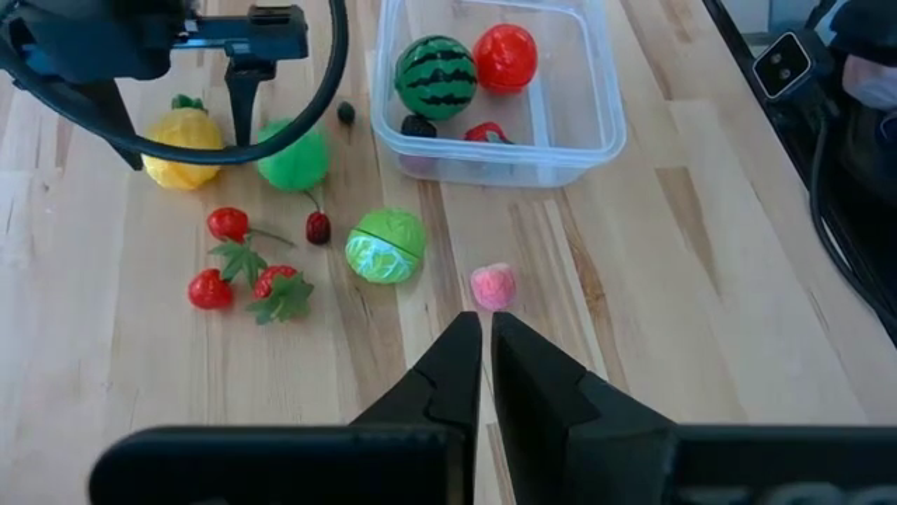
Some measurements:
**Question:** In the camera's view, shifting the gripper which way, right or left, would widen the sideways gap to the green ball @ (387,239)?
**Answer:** Right.

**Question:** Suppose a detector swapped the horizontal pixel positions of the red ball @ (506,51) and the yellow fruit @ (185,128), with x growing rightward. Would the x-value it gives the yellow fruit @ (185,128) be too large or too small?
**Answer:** Too large.

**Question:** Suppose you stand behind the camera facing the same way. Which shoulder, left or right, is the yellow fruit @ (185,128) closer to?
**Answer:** Left.

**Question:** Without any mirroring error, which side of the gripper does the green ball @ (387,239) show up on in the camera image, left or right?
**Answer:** Left.

